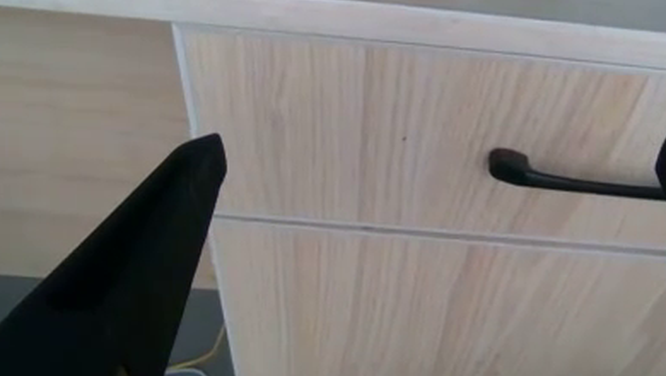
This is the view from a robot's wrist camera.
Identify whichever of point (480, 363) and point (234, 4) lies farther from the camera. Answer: Point (480, 363)
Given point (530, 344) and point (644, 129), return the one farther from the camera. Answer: Point (530, 344)
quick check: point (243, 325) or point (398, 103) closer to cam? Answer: Point (398, 103)
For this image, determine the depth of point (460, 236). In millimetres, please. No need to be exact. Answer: ~321 mm
